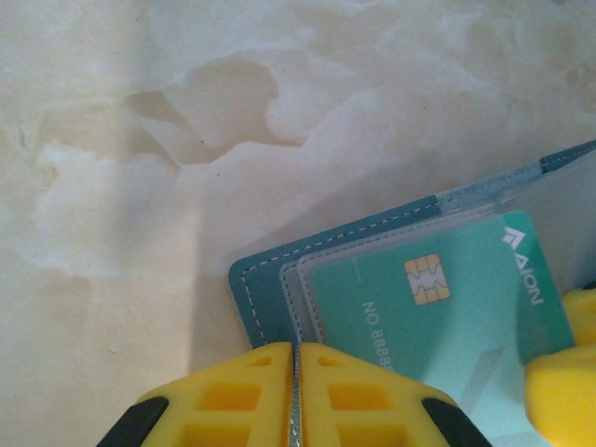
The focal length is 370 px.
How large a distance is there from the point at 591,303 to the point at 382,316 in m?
0.06

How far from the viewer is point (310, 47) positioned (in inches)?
4.29

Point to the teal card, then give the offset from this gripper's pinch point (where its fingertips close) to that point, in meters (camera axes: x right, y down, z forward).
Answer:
(438, 307), offset (0.033, -0.015, -0.008)

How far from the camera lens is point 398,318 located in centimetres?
8.6

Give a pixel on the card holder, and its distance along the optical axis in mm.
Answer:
[265,289], 91 mm

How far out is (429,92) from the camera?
0.12 meters

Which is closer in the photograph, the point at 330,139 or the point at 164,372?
the point at 164,372

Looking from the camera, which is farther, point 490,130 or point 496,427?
point 490,130

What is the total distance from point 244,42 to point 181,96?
0.081 feet

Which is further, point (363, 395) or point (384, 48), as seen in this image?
point (384, 48)

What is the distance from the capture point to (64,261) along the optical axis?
0.266ft

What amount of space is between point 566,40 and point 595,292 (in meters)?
0.12

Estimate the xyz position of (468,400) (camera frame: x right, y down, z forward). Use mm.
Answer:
(42, 42, 86)

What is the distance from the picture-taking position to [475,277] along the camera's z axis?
84 millimetres

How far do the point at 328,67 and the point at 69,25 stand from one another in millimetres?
68

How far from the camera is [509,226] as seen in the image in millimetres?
82

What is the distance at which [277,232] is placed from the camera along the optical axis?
10.0 cm

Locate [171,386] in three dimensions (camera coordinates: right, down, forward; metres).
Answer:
(-0.022, 0.030, 0.067)

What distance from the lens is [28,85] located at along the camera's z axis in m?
0.08
